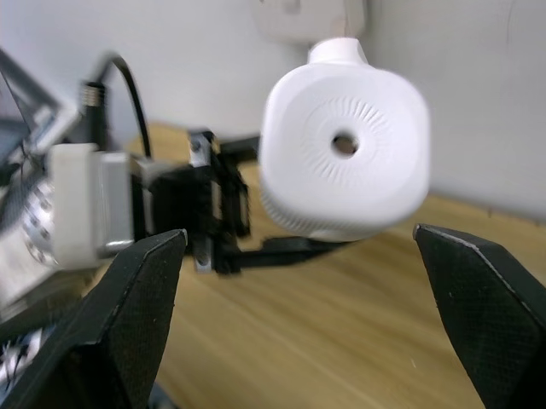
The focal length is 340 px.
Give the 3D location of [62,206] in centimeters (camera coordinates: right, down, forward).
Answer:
(-7.3, 0.2, 11.5)

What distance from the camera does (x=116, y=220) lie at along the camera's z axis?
12.5 cm

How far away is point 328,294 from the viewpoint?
31.8 cm

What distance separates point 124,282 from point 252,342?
10.52 inches

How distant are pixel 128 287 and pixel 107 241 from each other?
6.6 centimetres

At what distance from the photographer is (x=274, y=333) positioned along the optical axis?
1.011 feet

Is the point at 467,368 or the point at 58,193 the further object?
the point at 58,193

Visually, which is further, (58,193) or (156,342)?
(58,193)

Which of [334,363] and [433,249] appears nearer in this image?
[433,249]

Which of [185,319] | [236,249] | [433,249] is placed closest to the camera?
[433,249]

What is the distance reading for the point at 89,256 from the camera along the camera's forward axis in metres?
0.12

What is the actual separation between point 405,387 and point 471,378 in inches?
8.28

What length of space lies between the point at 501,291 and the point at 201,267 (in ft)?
0.43

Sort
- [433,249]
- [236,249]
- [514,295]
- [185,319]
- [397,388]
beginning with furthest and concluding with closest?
[185,319]
[397,388]
[236,249]
[433,249]
[514,295]

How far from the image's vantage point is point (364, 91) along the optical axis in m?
0.11

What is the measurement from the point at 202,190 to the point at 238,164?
0.05 meters

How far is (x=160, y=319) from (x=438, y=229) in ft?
0.26

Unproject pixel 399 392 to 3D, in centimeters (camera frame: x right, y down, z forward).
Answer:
(9.7, 14.6, 25.2)

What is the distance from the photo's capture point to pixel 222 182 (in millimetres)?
184

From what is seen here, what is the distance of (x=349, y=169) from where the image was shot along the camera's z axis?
0.11 meters

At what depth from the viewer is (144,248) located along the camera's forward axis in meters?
0.08

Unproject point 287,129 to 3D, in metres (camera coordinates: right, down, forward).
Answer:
(0.005, -0.024, 0.111)

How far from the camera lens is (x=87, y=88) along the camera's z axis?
14.6cm
